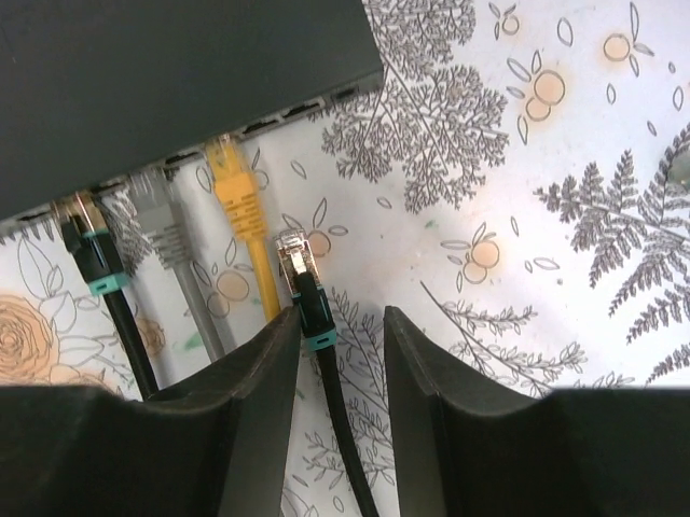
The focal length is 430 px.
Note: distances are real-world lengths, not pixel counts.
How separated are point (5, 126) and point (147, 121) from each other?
0.047 m

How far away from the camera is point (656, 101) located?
0.140 m

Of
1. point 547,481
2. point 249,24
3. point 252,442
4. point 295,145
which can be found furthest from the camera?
point 295,145

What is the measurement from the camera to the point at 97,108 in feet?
0.424

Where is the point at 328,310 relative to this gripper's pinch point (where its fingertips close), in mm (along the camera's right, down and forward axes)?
(-5, -2, 3)

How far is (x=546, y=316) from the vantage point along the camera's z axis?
0.508ft

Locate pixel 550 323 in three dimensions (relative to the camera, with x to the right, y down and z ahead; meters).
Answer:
(0.075, 0.022, 0.155)

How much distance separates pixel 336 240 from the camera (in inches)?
6.13

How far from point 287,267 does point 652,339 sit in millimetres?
136

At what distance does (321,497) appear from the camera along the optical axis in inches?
6.85

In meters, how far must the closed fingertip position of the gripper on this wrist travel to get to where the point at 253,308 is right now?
0.036

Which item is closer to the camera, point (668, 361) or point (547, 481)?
point (547, 481)

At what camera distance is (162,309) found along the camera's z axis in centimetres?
16.5

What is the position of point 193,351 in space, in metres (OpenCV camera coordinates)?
(-0.060, 0.035, 0.167)

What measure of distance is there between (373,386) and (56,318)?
0.130m

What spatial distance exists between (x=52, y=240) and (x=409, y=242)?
0.138 meters

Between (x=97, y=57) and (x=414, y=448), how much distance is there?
5.48 inches

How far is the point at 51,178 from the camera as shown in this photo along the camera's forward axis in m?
0.134

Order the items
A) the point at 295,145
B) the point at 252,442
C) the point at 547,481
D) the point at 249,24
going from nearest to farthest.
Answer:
the point at 547,481 < the point at 252,442 < the point at 249,24 < the point at 295,145

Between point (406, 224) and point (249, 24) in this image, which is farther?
point (406, 224)

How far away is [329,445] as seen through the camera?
0.170 meters

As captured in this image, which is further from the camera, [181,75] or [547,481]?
[181,75]

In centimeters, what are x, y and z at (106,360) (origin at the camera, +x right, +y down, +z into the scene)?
(-9.7, 3.9, 17.1)

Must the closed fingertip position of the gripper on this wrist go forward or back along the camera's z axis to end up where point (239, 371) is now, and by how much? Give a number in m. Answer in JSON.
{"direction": "back", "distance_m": 0.061}

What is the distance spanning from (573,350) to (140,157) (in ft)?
0.538

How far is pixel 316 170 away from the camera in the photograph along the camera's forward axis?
5.98 inches

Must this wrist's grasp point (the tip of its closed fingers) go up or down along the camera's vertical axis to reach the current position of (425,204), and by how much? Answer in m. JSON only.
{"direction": "up", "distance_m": 0.040}
